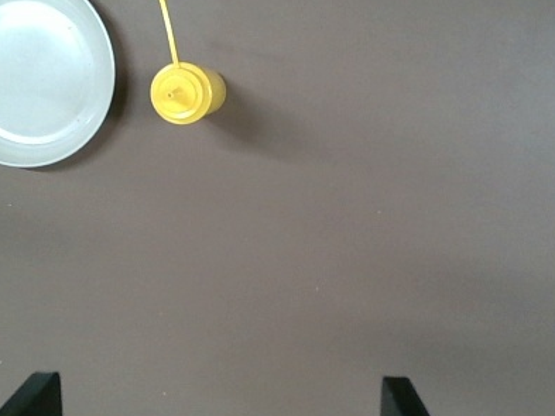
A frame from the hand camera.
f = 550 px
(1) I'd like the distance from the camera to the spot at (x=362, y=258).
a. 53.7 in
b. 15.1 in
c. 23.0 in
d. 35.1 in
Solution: c
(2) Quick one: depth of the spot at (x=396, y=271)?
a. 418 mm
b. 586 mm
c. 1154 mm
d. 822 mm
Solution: b
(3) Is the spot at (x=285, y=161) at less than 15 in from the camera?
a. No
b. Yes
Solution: a
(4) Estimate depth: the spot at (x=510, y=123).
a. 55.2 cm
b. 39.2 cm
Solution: a
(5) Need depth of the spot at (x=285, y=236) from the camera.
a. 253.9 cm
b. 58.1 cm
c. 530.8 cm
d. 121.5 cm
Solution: b
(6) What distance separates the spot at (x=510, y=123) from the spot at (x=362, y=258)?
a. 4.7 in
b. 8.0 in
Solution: b
